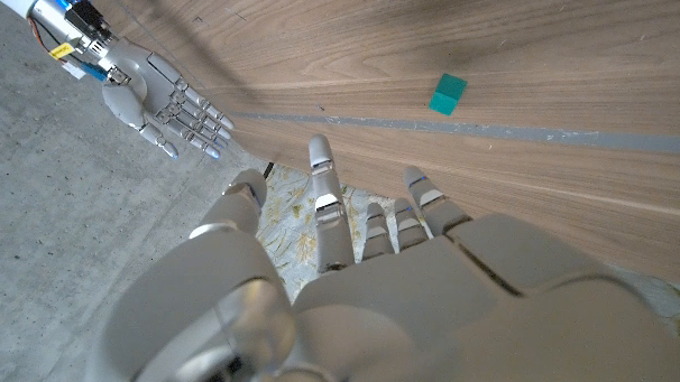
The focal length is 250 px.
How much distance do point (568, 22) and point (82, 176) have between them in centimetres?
103.9

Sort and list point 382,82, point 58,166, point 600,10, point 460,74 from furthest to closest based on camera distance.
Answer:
point 58,166 > point 382,82 > point 460,74 > point 600,10

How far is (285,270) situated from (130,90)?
51.1 cm

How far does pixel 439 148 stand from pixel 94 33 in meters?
0.500

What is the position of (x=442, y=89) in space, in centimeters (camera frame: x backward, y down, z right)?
(-26.1, -9.7, 10.7)

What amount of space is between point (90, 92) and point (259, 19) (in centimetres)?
66.5

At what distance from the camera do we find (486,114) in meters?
0.282

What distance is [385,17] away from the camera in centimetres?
25.3

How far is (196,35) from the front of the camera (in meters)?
0.480

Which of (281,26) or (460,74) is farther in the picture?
(281,26)

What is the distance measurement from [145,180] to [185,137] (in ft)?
1.690

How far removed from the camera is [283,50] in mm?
379

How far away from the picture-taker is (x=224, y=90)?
0.623 meters

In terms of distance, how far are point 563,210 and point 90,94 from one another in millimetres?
1082

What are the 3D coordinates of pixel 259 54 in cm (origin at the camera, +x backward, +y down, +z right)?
(-41.8, -20.8, -13.2)

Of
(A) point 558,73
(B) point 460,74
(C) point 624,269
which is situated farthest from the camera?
(C) point 624,269

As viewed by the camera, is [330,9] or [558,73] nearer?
[558,73]

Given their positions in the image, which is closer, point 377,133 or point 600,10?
point 600,10

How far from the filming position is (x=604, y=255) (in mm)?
375

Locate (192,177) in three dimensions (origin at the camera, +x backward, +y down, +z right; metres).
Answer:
(-0.914, -0.044, -0.538)

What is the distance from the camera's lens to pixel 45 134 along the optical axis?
2.117 ft

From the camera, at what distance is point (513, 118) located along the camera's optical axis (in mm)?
269

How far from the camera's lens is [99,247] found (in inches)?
30.01
